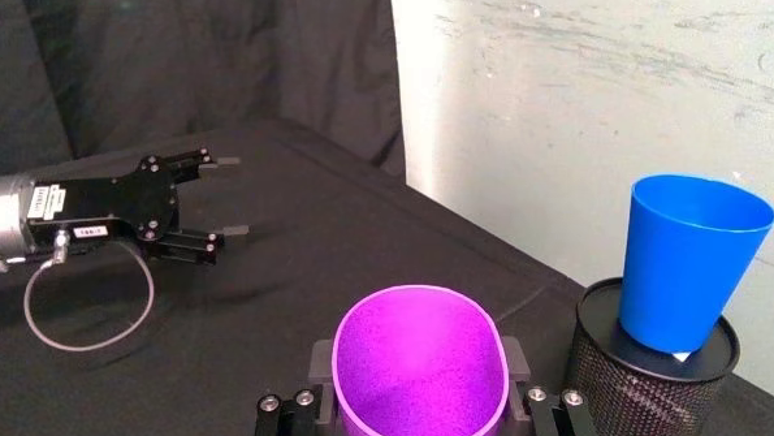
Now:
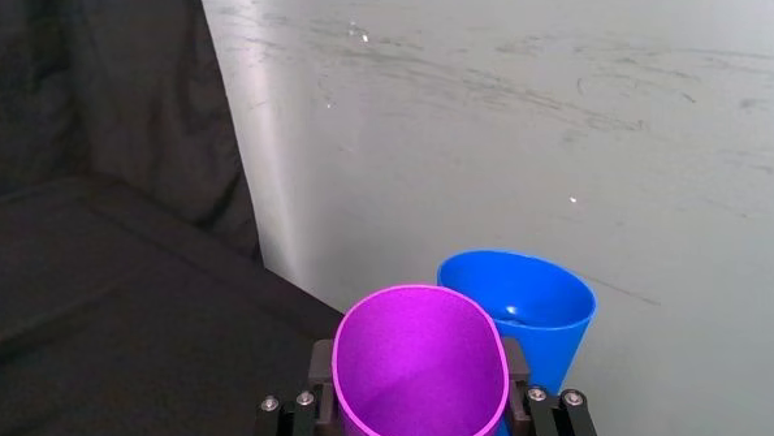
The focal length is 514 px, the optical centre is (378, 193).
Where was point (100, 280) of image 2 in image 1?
[304, 196]
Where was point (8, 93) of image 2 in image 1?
[229, 44]
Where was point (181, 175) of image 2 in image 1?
[349, 128]
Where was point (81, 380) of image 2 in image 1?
[303, 262]
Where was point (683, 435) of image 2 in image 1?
out of view
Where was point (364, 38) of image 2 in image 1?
[536, 12]
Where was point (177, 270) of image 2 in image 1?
[364, 196]
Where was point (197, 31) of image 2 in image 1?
[380, 1]
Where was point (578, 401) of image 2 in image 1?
on the gripper
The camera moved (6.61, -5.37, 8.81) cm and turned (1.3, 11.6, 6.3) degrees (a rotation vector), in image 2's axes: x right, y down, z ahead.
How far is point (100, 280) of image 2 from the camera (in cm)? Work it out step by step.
Same point in image 1: (304, 196)
Lens distortion: small
Corrected for the turn = (304, 196) rotated by (-1.3, -11.6, -6.3) degrees = (195, 223)
Shift in x = 195 - 100 = 95 px
Pixels from centre = 195 - 378 = -183 px
Depth = (focal length * move right - pixels from centre * move ahead) / shift = (514 * 6.61 - (-183) * 8.81) / 95 = (3397.54 - (-1612.23)) / 95 = 5009.77 / 95 = 52.7 cm
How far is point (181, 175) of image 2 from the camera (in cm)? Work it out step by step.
Same point in image 1: (349, 128)
Lens distortion: small
Corrected for the turn = (349, 128) rotated by (-1.3, -11.6, -6.3) degrees = (236, 147)
Shift in x = 236 - 181 = 55 px
Pixels from centre = 236 - 378 = -142 px
Depth = (focal length * move right - pixels from centre * move ahead) / shift = (514 * 6.61 - (-142) * 8.81) / 55 = (3397.54 - (-1251.02)) / 55 = 4648.56 / 55 = 84.5 cm
